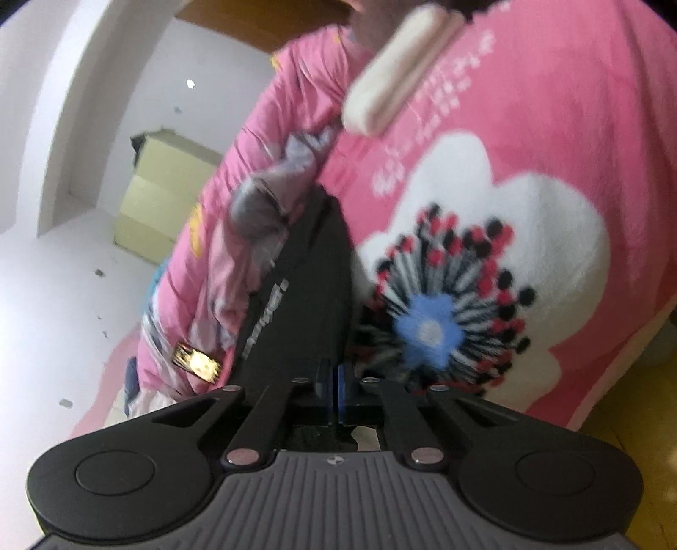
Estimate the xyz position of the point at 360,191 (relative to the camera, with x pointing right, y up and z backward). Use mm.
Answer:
(27, 110, -345)

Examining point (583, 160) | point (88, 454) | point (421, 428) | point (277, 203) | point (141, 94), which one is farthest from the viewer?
point (141, 94)

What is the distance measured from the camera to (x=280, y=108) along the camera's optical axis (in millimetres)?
681

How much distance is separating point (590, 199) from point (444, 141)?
0.113 m

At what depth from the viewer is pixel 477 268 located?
6.09 inches

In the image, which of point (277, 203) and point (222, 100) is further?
point (222, 100)

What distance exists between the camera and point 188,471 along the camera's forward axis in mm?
48

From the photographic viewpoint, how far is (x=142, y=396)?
30.21 inches

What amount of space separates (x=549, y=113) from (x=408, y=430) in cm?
17.3

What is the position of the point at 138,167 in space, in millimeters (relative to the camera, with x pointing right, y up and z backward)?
(-1554, 959, -1996)

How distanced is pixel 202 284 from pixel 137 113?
8.029 ft

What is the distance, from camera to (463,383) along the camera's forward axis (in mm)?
167

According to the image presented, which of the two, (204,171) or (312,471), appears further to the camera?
(204,171)

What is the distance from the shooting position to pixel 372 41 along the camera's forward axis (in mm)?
416

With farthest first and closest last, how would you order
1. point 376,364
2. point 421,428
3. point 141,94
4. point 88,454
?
point 141,94
point 376,364
point 421,428
point 88,454

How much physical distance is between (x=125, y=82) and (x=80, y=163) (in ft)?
3.007

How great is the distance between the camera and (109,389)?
4.502ft

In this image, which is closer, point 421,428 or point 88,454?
point 88,454

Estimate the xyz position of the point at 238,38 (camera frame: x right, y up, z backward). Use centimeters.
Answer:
(-70.8, 181.7, -166.3)

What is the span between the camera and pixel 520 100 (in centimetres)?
14.1

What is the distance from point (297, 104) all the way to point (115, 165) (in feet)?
8.655

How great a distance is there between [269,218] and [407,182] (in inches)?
20.84

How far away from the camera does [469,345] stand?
16.1cm
